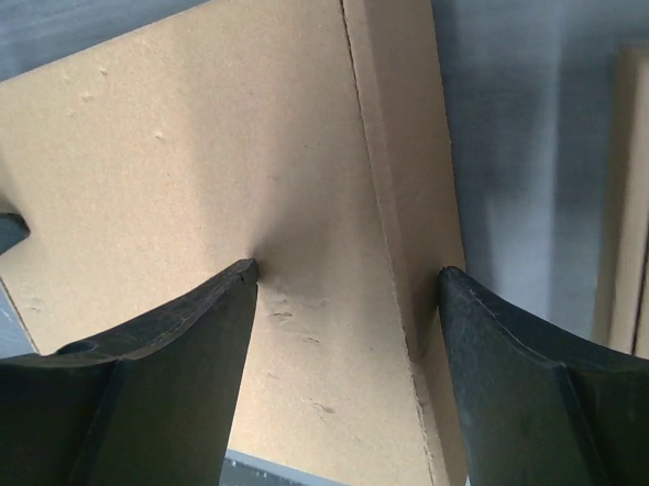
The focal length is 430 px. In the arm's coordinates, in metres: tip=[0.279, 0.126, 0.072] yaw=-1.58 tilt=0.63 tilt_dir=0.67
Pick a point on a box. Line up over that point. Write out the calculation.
Box: pixel (265, 123)
Where the gripper would land: (345, 273)
Gap right in the image ≈ -0.020 m
Gap up in the image ≈ 0.052 m
Image right, in the arm's axes = (cos(yaw), sin(yaw)) = (cos(-1.58), sin(-1.58)) = (-0.009, -1.000)
Image up, in the arm's axes = (-sin(yaw), cos(yaw)) = (1.000, -0.009)
Move = gap right * image right + gap up * image up = -0.020 * (-0.009, -1.000) + 0.052 * (1.000, -0.009) = (0.052, 0.020) m
Goal = tip + move = (0.279, 0.126) + (0.052, 0.020) = (0.331, 0.146) m
Distance to move = sqrt(0.052^2 + 0.020^2) = 0.056 m
Lined up before moving (within 0.02 m)? 0.056 >= 0.02, so no
